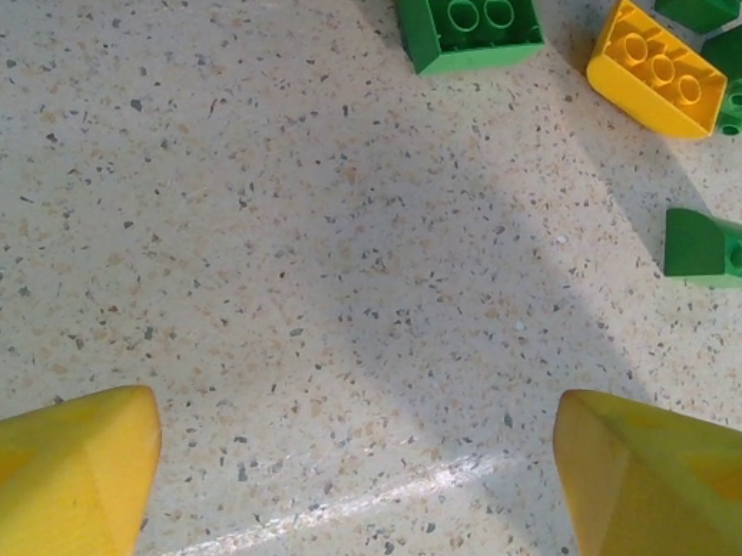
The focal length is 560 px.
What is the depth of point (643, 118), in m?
0.24
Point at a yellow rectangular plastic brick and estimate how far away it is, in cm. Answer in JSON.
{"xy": [642, 68], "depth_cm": 23.6}
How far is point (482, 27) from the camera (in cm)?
21.0
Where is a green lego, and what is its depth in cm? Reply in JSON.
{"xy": [712, 251], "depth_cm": 22.7}
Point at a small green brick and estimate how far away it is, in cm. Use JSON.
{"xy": [460, 27], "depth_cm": 20.4}
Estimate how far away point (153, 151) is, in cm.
18.4
